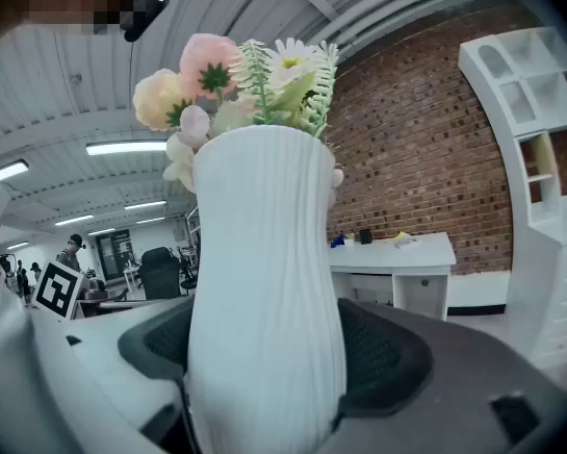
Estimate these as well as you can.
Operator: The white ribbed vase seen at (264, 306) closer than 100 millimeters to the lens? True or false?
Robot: True
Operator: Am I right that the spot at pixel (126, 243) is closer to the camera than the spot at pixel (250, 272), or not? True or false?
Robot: False
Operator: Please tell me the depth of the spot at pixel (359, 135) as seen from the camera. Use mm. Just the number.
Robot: 1266
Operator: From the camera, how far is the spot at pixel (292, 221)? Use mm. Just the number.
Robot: 61
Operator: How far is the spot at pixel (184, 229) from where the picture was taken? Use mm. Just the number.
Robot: 4421
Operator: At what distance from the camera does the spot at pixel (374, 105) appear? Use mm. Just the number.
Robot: 1090
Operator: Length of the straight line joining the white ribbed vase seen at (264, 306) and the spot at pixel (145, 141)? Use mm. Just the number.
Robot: 2406
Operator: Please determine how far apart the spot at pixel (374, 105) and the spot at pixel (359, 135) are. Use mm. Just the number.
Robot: 307
